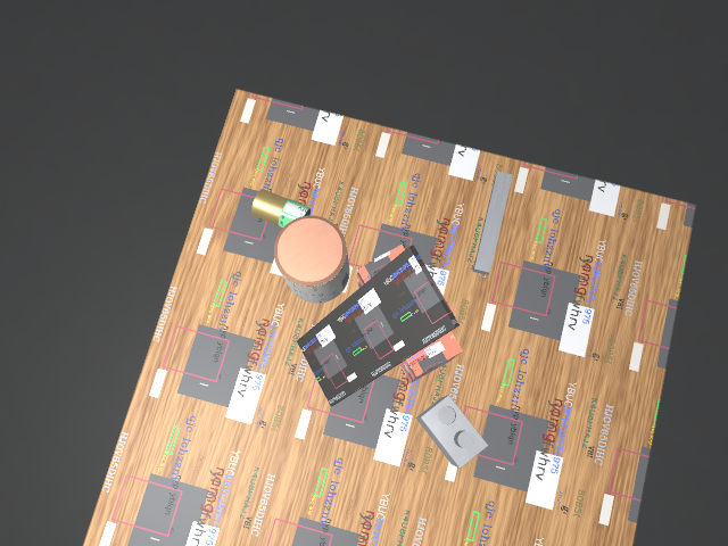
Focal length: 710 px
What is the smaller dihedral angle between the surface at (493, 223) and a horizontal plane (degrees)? 1
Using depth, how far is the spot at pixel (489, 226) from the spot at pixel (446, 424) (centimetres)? 23.9
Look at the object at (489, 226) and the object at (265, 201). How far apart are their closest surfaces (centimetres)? 19.9
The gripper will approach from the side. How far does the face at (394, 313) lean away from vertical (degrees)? 37
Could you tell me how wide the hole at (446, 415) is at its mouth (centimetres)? 1.8
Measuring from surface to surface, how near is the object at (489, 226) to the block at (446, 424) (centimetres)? 14.9
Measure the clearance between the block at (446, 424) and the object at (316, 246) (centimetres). 16.1
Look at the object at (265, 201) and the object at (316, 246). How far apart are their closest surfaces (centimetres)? 1.0
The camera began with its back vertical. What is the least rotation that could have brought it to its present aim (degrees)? 78
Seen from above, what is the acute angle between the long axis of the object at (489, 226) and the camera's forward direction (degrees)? 17
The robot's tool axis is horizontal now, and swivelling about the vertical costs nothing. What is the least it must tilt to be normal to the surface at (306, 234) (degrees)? 90
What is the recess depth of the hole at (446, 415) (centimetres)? 0.7
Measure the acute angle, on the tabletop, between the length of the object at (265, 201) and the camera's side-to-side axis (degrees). 23
